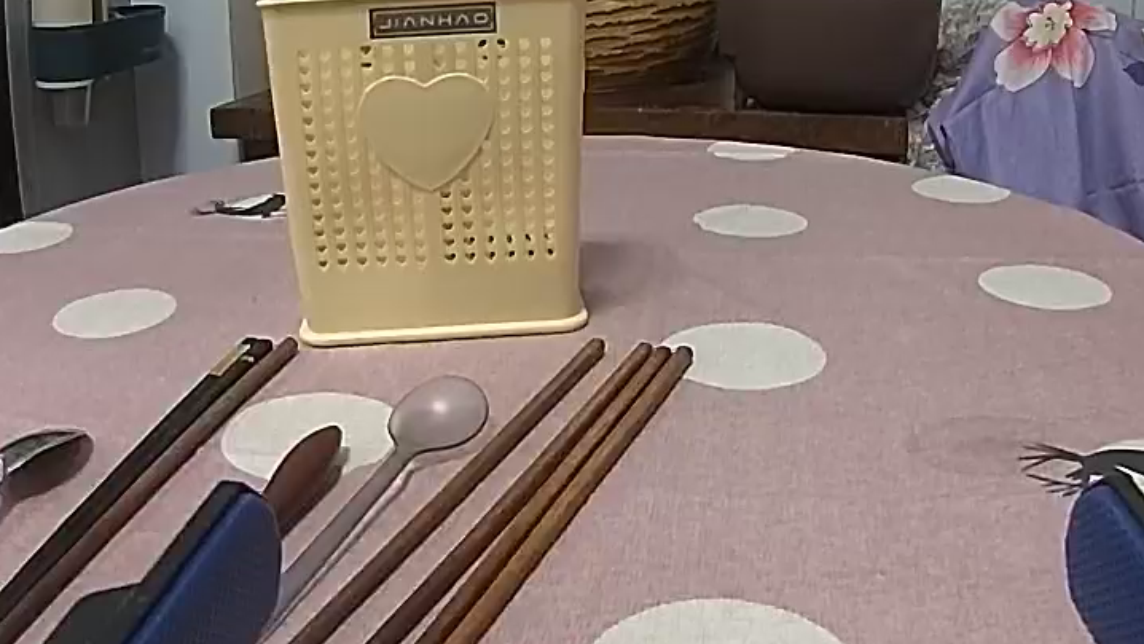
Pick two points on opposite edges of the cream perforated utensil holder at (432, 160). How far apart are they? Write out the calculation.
Actual size ≈ 12.9 cm
Edge pixels: (282, 170), (578, 153)
Size in pixels = √((578 - 282)² + (170 - 153)²) = 296 px
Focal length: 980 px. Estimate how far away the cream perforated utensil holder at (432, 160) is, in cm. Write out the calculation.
Depth = focal length × actual size / size in pixels = 980 × 12.9 / 296 = 42.7 cm
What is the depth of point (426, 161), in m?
0.41
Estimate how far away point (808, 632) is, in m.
0.24
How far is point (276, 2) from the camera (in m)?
0.37
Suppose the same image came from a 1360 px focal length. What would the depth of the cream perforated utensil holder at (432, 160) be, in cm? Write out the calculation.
Depth = focal length × actual size / size in pixels = 1360 × 12.9 / 296 = 59.3 cm
